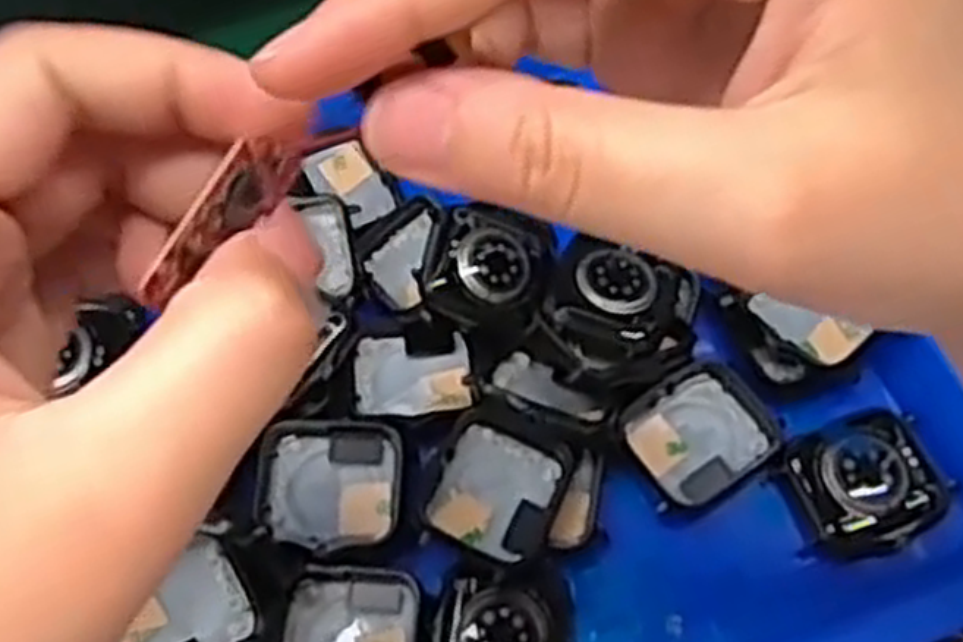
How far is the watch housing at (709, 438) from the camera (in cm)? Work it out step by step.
Opposite edges: (647, 477), (755, 397)
Physical size ≈ 4.1 cm
Apparent size = sqrt((755 - 647)^2 + (477 - 397)^2) = 134 px
Focal length ≈ 1160 px
Depth = focal length * physical size / apparent size = 1160 * 4.1 / 134 = 35.5 cm
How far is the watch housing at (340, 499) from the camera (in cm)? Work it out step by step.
Opposite edges: (257, 489), (403, 489)
Physical size ≈ 4.2 cm
Apparent size = 403 - 257 = 146 px
Depth = focal length * physical size / apparent size = 1160 * 4.2 / 146 = 33.4 cm
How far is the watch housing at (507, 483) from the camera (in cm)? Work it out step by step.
Opposite edges: (516, 433), (475, 555)
Physical size ≈ 3.7 cm
Apparent size = sqrt((516 - 475)^2 + (555 - 433)^2) = 129 px
Depth = focal length * physical size / apparent size = 1160 * 3.7 / 129 = 33.3 cm
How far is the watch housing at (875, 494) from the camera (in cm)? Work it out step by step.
Opposite edges: (800, 517), (924, 454)
Physical size ≈ 4.1 cm
Apparent size = sqrt((924 - 800)^2 + (517 - 454)^2) = 139 px
Depth = focal length * physical size / apparent size = 1160 * 4.1 / 139 = 34.2 cm
